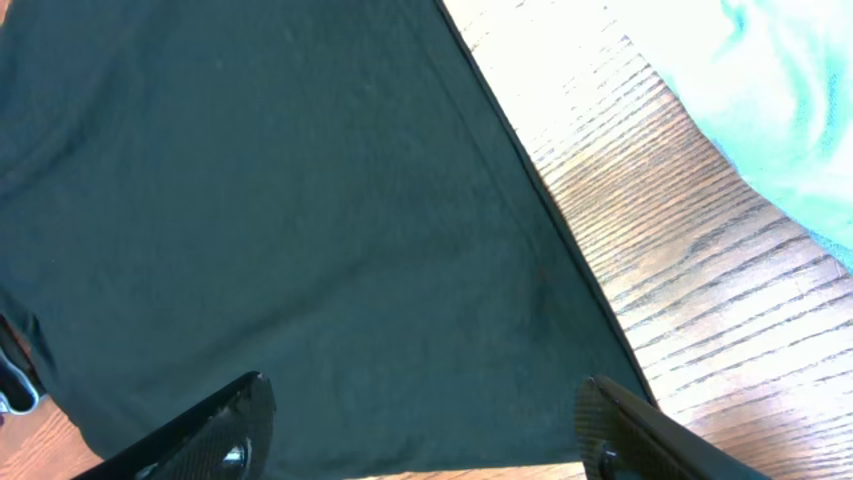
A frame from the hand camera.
Question: would 10 cm of forward travel leave the gripper short of the black fabric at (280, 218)
Return JSON.
Answer: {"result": true}

Question: how far left or right do the fingers have to go to be in line with the black fabric
Measure in cm. Return JSON. Positive means right.
Answer: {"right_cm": -9.7}

